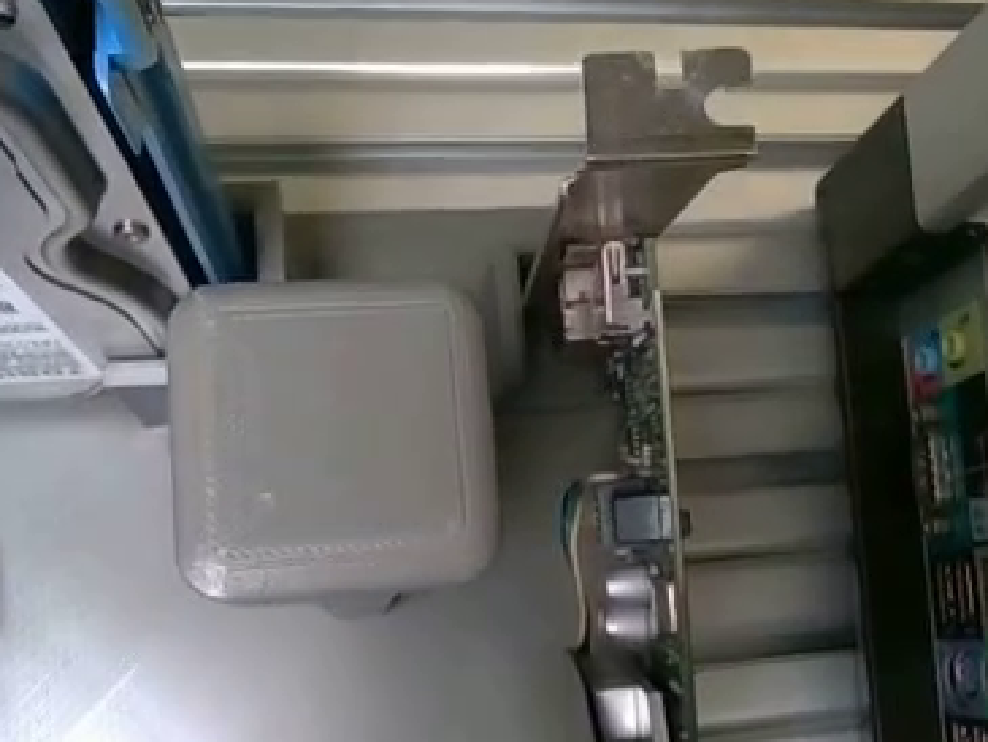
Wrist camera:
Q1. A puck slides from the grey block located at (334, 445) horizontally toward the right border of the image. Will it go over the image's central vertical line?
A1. yes

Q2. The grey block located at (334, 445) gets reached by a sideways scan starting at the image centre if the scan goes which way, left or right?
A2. left

